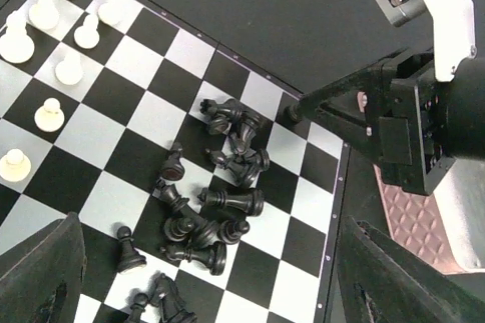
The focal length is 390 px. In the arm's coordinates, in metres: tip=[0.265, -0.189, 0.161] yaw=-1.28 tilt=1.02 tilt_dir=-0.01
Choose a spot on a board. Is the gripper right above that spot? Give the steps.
Board: pixel (151, 69)
Going straight down, the gripper lands at: (97, 283)
Gap right in the picture ≈ 0.016 m
Gap up in the picture ≈ 0.137 m
Picture right, in the arm's axes = (cos(yaw), sin(yaw)) = (cos(-1.28), sin(-1.28)) = (0.287, -0.958)
Picture up, in the arm's axes = (-sin(yaw), cos(yaw)) = (0.958, 0.287)
Move = gap right × picture right + gap up × picture up = 0.016 × (0.287, -0.958) + 0.137 × (0.958, 0.287) = (0.136, 0.024) m
Goal = tip + move = (0.265, -0.189) + (0.136, 0.024) = (0.401, -0.165) m
Distance to move = √(0.136² + 0.024²) = 0.138 m
Lined up (within 0.02 m)? 0.138 ≥ 0.02, so no
